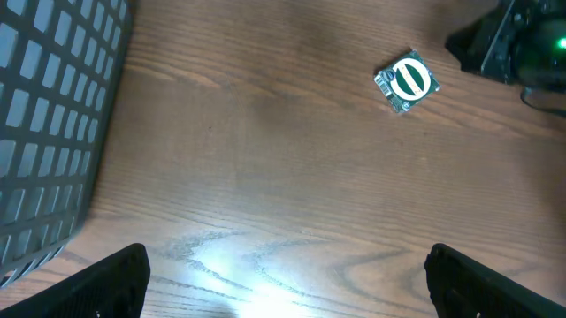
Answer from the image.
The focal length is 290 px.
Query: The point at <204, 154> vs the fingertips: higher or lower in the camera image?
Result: higher
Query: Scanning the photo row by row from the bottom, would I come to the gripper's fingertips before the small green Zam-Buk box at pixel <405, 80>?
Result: yes
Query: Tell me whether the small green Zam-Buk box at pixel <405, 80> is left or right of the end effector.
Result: right
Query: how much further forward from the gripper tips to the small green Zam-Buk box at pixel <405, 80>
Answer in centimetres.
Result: 32.7 centimetres
